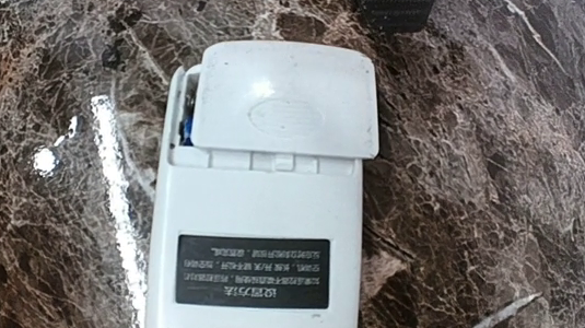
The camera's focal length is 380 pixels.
Wider than 1.5 inches? I mean the black label at (222, 270). Yes or no?
Answer:
No.
